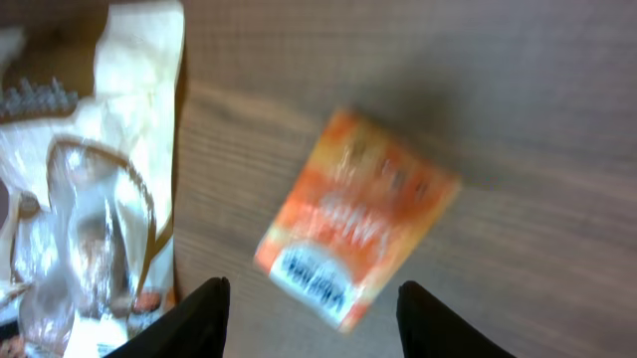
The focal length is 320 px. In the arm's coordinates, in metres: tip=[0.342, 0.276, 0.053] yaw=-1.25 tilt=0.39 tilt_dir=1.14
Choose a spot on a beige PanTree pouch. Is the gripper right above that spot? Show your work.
Beige PanTree pouch: pixel (90, 68)
Spot straight below the gripper: (340, 253)
Error right in the image ≈ -0.128 m
Error up in the image ≈ 0.076 m
Image right, in the arm's axes = (cos(yaw), sin(yaw)) = (cos(-1.25), sin(-1.25)) = (0.315, -0.949)
Image up, in the arm's axes = (-sin(yaw), cos(yaw)) = (0.949, 0.315)
Move = error right × image right + error up × image up = -0.128 × (0.315, -0.949) + 0.076 × (0.949, 0.315) = (0.032, 0.145) m
Target = tip + move = (0.342, 0.276) + (0.032, 0.145) = (0.374, 0.421) m
Length of the move = √(0.032² + 0.145²) = 0.148 m
Lined up (within 0.02 m)? 0.148 ≥ 0.02, so no
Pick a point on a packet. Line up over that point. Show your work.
Packet: pixel (370, 197)
Spot straight below the gripper: (340, 253)
Error right in the image ≈ 0.011 m
Error up in the image ≈ 0.023 m
Image right, in the arm's axes = (cos(yaw), sin(yaw)) = (cos(-1.25), sin(-1.25)) = (0.315, -0.949)
Image up, in the arm's axes = (-sin(yaw), cos(yaw)) = (0.949, 0.315)
Move = error right × image right + error up × image up = 0.011 × (0.315, -0.949) + 0.023 × (0.949, 0.315) = (0.025, -0.003) m
Target = tip + move = (0.342, 0.276) + (0.025, -0.003) = (0.367, 0.273) m
Length of the move = √(0.025² + (-0.003)²) = 0.025 m
Lined up before moving (within 0.02 m)? 0.025 ≥ 0.02, so no
